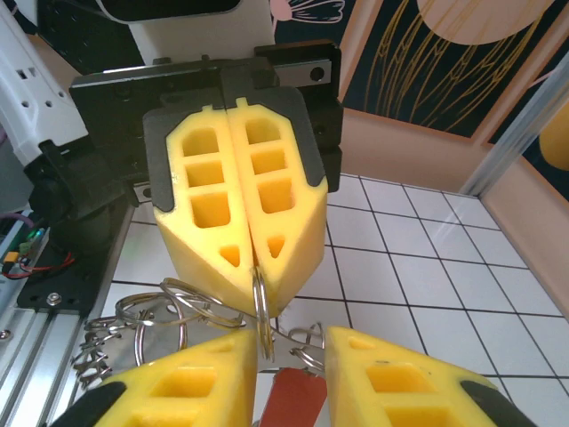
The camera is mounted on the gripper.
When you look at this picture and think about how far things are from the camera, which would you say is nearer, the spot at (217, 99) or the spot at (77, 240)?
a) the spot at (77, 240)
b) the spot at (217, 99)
b
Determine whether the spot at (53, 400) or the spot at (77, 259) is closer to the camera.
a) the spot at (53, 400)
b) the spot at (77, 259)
a
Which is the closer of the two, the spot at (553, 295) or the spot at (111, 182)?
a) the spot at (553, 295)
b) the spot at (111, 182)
b
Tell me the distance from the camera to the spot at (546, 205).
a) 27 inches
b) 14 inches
a
